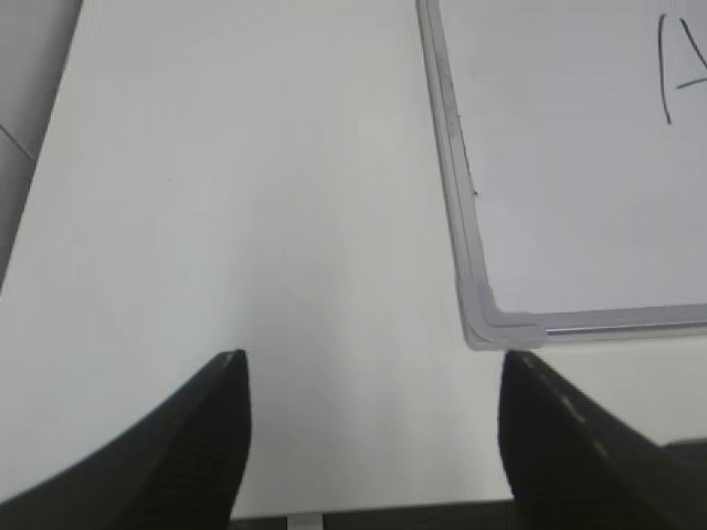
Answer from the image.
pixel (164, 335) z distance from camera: 0.378 meters
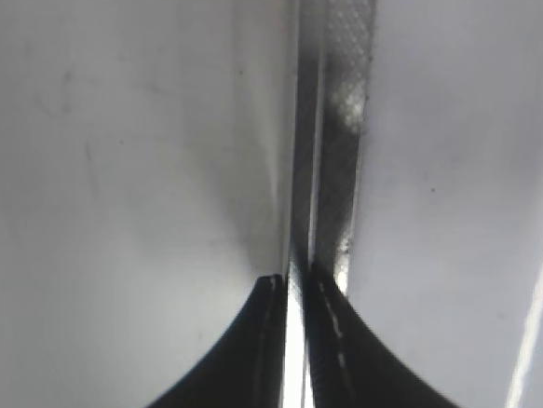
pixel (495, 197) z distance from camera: 0.121 meters
